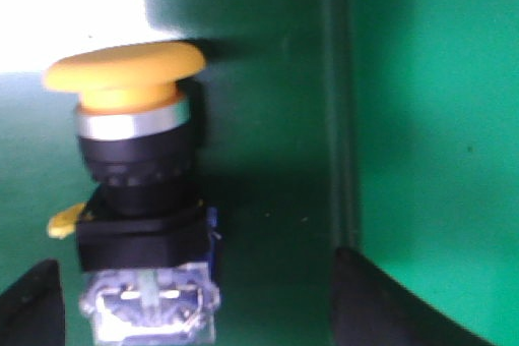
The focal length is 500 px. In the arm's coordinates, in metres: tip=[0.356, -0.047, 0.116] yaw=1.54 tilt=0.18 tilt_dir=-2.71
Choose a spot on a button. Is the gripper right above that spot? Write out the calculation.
Button: pixel (139, 188)
Spot straight below the gripper: (209, 260)
Gap right in the image ≈ -0.017 m
Gap up in the image ≈ 0.022 m
Image right, in the arm's axes = (cos(yaw), sin(yaw)) = (cos(1.54), sin(1.54)) = (0.031, 1.000)
Image up, in the arm's axes = (-sin(yaw), cos(yaw)) = (-1.000, 0.031)
Move = gap right × image right + gap up × image up = -0.017 × (0.031, 1.000) + 0.022 × (-1.000, 0.031) = (-0.023, -0.016) m
Target = tip + move = (0.356, -0.047) + (-0.023, -0.016) = (0.333, -0.063) m
Length of the move = √((-0.023)² + (-0.016)²) = 0.028 m
Lined up (within 0.02 m)? 0.028 ≥ 0.02, so no
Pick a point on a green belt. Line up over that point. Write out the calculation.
Green belt: pixel (419, 76)
Spot straight below the gripper: (209, 260)
Gap right in the image ≈ 0.081 m
Gap up in the image ≈ 0.044 m
Image right, in the arm's axes = (cos(yaw), sin(yaw)) = (cos(1.54), sin(1.54)) = (0.031, 1.000)
Image up, in the arm's axes = (-sin(yaw), cos(yaw)) = (-1.000, 0.031)
Move = gap right × image right + gap up × image up = 0.081 × (0.031, 1.000) + 0.044 × (-1.000, 0.031) = (-0.041, 0.082) m
Target = tip + move = (0.356, -0.047) + (-0.041, 0.082) = (0.315, 0.035) m
Length of the move = √((-0.041)² + 0.082²) = 0.092 m
Lined up to begin with (within 0.02 m)? 0.092 ≥ 0.02, so no
